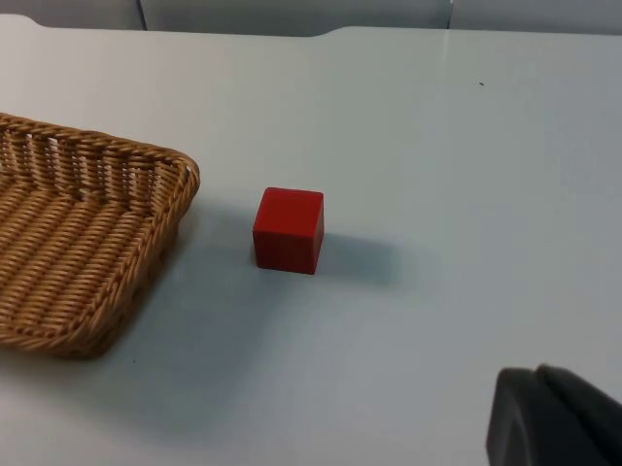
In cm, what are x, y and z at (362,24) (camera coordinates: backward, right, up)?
(-77.6, 6.8, 29.4)

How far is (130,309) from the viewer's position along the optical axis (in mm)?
464

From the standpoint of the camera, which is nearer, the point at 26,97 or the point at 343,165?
the point at 343,165

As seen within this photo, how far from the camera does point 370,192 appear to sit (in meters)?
0.558

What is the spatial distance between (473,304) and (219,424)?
217 millimetres

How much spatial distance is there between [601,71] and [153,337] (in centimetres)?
57.0

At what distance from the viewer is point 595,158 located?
1.911ft

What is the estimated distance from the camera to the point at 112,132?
24.42 inches

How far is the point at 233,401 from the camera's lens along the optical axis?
423 mm

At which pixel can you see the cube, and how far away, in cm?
(287,229), 46.0 cm

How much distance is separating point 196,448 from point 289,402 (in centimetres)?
6.9

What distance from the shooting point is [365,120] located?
24.71 inches

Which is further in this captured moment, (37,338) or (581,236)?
(581,236)

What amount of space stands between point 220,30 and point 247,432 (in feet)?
1.907

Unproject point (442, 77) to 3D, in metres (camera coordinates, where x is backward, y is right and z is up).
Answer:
(-0.676, 0.150, 0.197)

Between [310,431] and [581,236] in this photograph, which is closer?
[310,431]

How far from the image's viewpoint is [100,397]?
42.7cm

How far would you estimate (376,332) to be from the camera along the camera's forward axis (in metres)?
0.458
